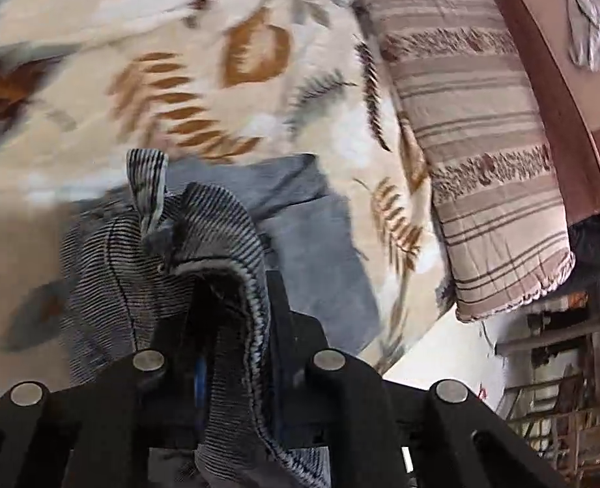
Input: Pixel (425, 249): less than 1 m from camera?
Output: Yes
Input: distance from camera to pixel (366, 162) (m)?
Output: 0.56 m
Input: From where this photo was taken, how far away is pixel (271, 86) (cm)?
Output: 45 cm
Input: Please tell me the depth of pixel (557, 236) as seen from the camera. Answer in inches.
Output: 27 in
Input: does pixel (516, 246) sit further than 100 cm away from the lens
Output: No
